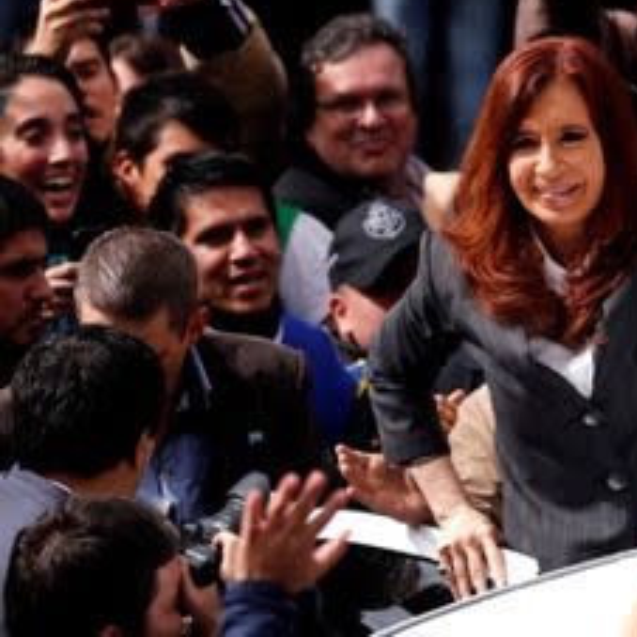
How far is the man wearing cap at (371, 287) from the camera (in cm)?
1763.8
